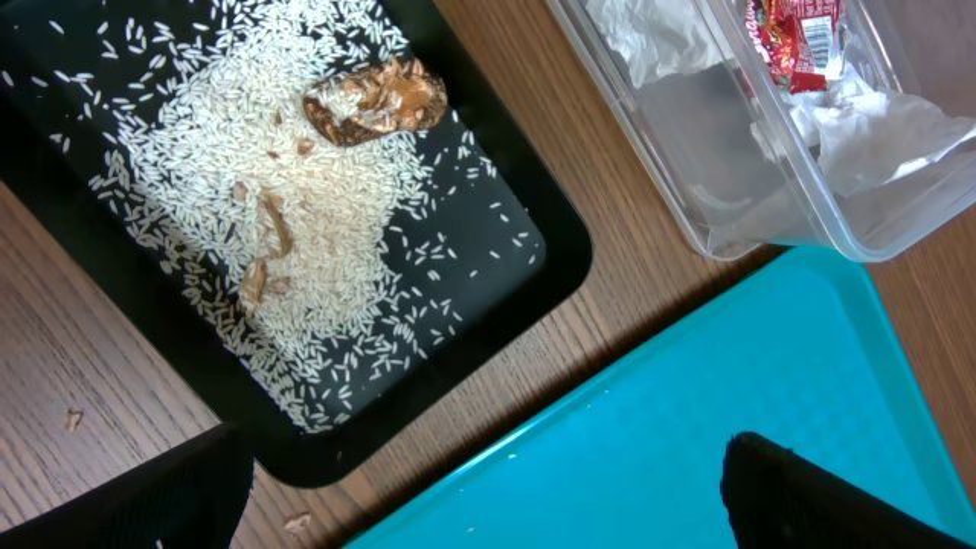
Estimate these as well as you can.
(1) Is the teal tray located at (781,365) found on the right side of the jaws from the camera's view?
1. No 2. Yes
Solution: 2
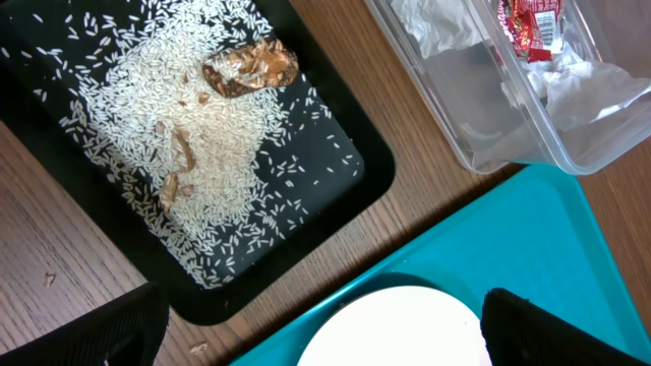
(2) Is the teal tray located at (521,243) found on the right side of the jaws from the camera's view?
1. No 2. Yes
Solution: 2
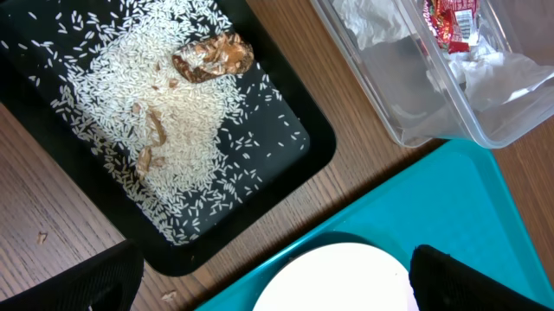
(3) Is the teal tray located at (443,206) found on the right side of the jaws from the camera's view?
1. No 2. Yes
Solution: 2
